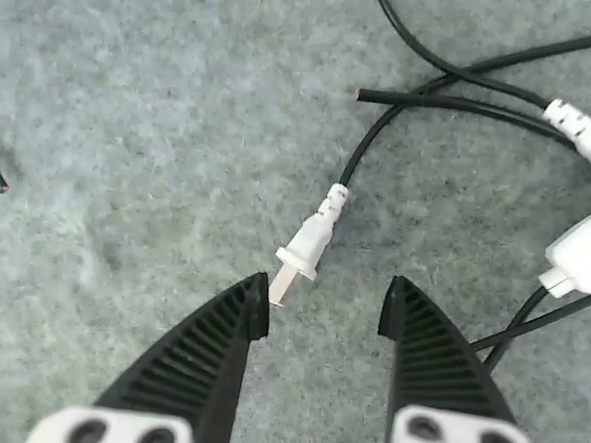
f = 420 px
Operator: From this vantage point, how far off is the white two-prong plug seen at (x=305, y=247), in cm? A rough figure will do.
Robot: roughly 16cm
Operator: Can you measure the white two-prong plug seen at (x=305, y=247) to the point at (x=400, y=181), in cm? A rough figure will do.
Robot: roughly 5cm
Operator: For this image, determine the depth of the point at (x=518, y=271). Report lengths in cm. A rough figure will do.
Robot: roughly 16cm
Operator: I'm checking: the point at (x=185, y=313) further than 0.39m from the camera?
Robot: nope
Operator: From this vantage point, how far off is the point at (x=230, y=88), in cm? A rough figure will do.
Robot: roughly 18cm
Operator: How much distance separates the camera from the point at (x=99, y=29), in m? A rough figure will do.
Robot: roughly 0.19m
